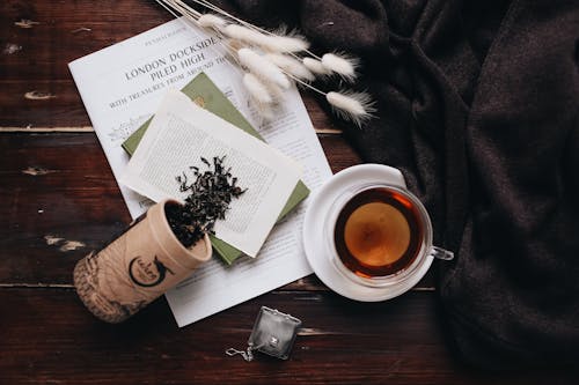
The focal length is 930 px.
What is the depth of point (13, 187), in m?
1.010
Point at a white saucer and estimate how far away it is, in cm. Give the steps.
Pixel: (319, 237)
Edge pixels: (343, 170), (356, 300)
Size in the image = sqrt((356 - 343)**2 + (300 - 170)**2) = 131 px
Actual size ~ 13.8 cm
Distance = focal length * actual size / size in the image = 930 * 13.8 / 131 = 98.0 cm
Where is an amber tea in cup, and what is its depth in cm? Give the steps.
Pixel: (379, 232)
Edge pixels: (345, 266), (410, 200)
Size in the image = sqrt((410 - 345)**2 + (266 - 200)**2) = 93 px
Actual size ~ 9.6 cm
Distance = focal length * actual size / size in the image = 930 * 9.6 / 93 = 96.0 cm
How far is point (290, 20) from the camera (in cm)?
101.8
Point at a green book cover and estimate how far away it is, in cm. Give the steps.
Pixel: (236, 119)
Edge pixels: (188, 84), (278, 219)
Size in the image = sqrt((278 - 188)**2 + (219 - 84)**2) = 162 px
Actual size ~ 17.6 cm
Distance = focal length * actual size / size in the image = 930 * 17.6 / 162 = 101.0 cm
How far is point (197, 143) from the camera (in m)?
1.009
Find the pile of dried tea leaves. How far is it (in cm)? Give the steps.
Pixel: (203, 201)
Edge pixels: (178, 238), (224, 156)
Size in the image = sqrt((224 - 178)**2 + (238 - 156)**2) = 94 px
Actual size ~ 10.1 cm
Distance = focal length * actual size / size in the image = 930 * 10.1 / 94 = 99.9 cm
